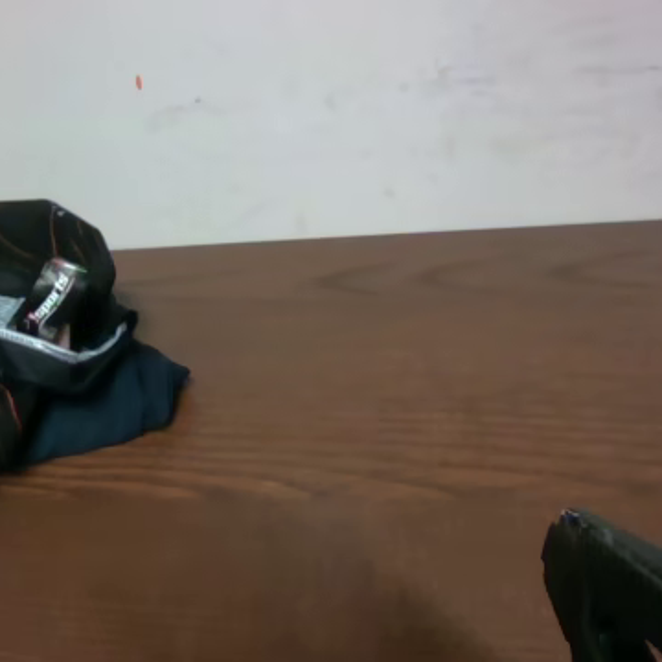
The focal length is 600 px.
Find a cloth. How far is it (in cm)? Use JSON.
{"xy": [103, 420], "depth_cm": 36.9}
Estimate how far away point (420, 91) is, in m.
0.54
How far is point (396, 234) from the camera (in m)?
0.61
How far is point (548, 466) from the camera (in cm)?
32.3
